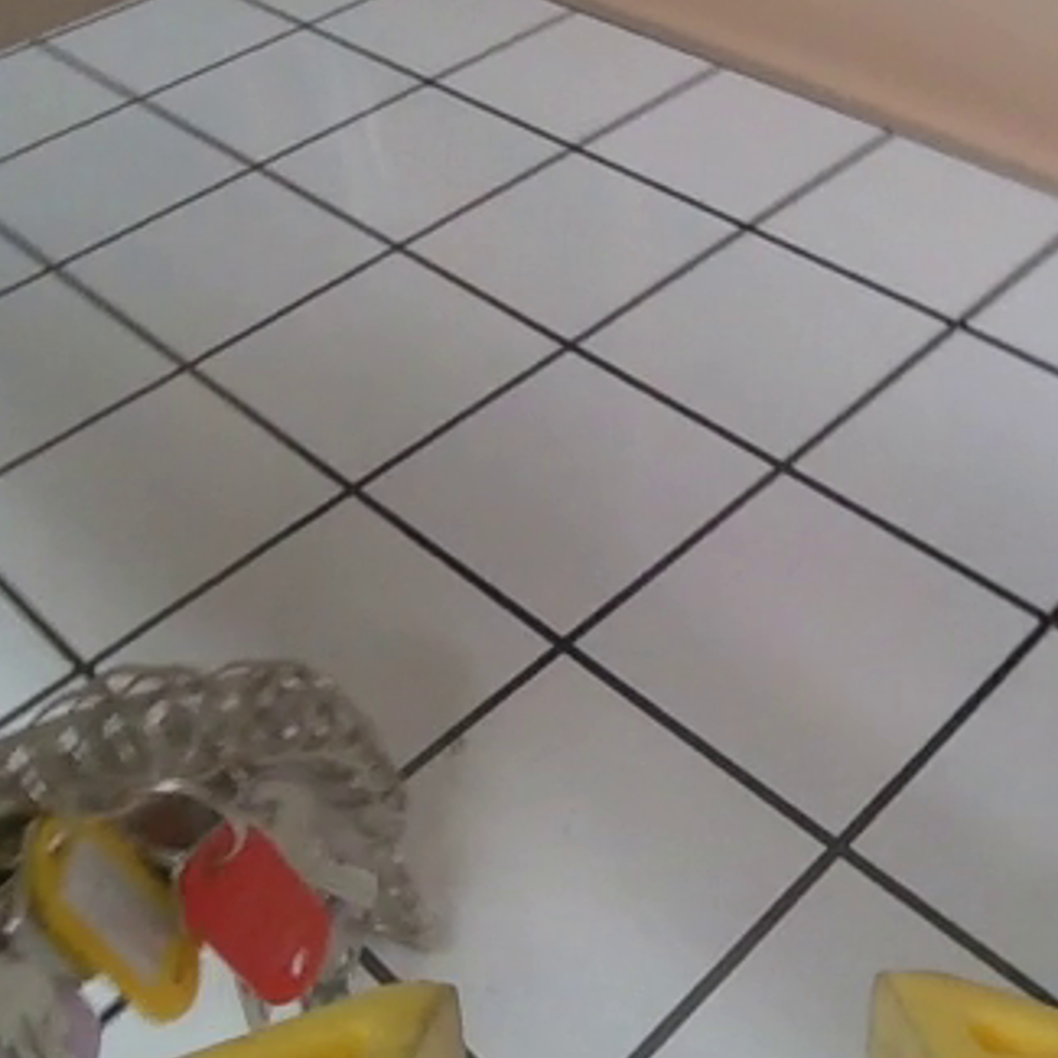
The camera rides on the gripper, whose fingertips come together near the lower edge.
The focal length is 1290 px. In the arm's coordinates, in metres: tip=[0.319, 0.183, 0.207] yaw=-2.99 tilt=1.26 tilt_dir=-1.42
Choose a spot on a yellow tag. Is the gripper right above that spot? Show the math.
Yellow tag: at (109, 913)
Spot straight below the gripper: below the picture
Offset right in the picture ≈ -0.097 m
Offset up in the picture ≈ 0.073 m
Picture right, in the arm's axes = (cos(yaw), sin(yaw)) = (cos(-2.99), sin(-2.99)) = (-0.989, -0.151)
Picture up, in the arm's axes = (-sin(yaw), cos(yaw)) = (0.151, -0.989)
Move = offset right × picture right + offset up × picture up = -0.097 × (-0.989, -0.151) + 0.073 × (0.151, -0.989) = (0.107, -0.058) m
Target = tip + move = (0.319, 0.183) + (0.107, -0.058) = (0.426, 0.125) m
Length of the move = √(0.107² + (-0.058)²) = 0.122 m
Lined up (within 0.02 m)? 0.122 ≥ 0.02, so no
